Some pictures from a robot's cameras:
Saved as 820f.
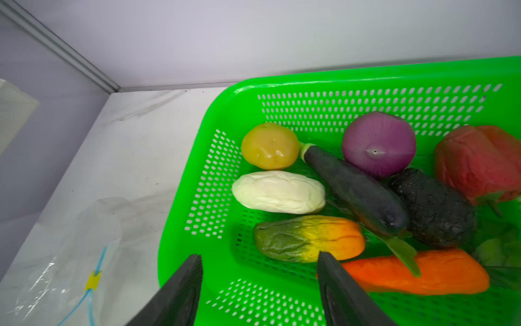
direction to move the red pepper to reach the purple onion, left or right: left
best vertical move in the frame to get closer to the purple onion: up
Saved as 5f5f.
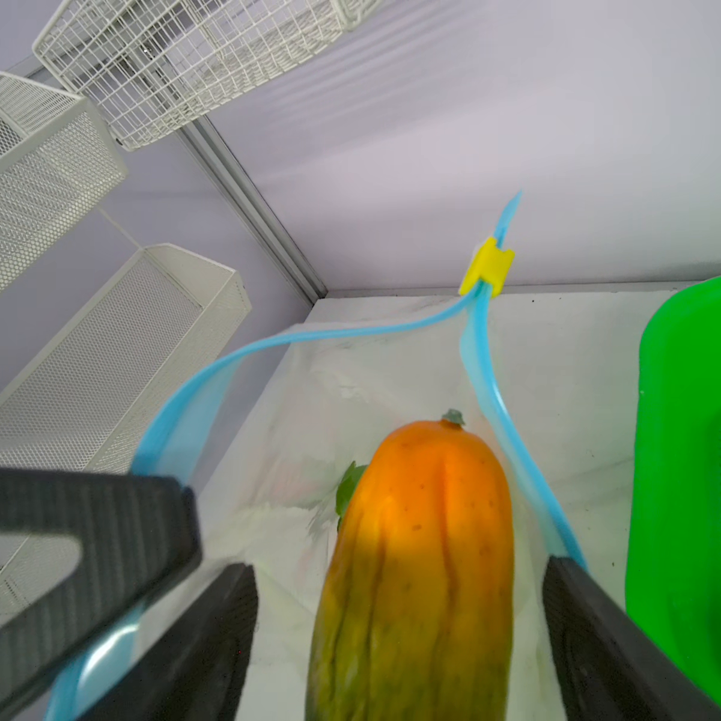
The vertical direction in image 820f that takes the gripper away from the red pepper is down.
